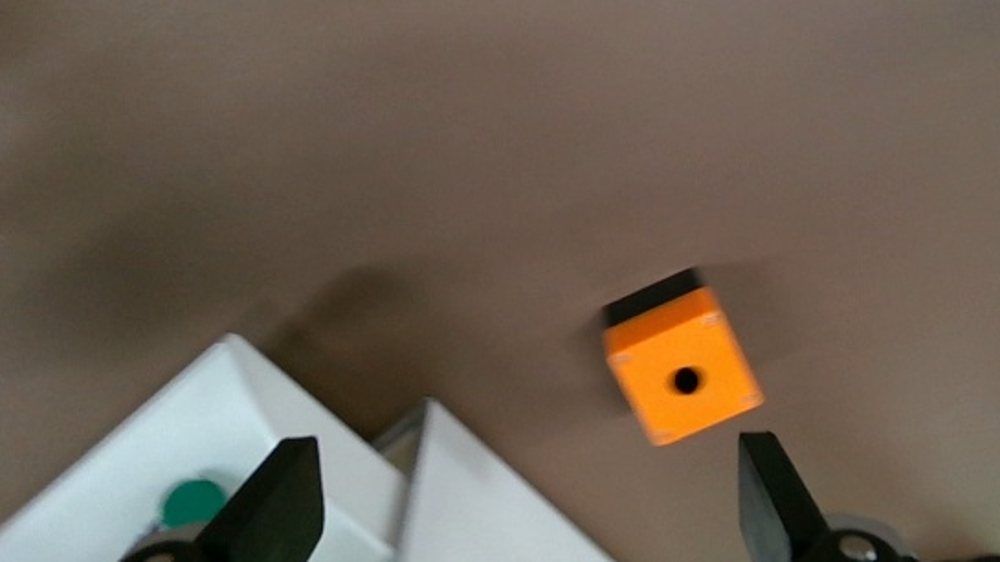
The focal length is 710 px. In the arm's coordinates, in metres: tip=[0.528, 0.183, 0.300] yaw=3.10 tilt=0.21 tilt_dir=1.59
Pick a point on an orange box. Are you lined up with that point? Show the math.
Orange box: at (679, 368)
Spot straight below the gripper: (548, 128)
Gap right in the picture: about 0.082 m
Gap up in the picture: about -0.150 m
Picture right, in the arm's axes = (cos(yaw), sin(yaw)) = (cos(3.10), sin(3.10)) = (-0.999, 0.042)
Picture up, in the arm's axes = (-sin(yaw), cos(yaw)) = (-0.042, -0.999)
Move = gap right * picture right + gap up * picture up = 0.082 * (-0.999, 0.042) + (-0.150) * (-0.042, -0.999) = (-0.076, 0.153) m
Goal = tip + move = (0.528, 0.183) + (-0.076, 0.153) = (0.452, 0.336) m
Length of the move = sqrt((-0.076)^2 + 0.153^2) = 0.171 m
Lined up (within 0.02 m)? 0.171 >= 0.02, so no
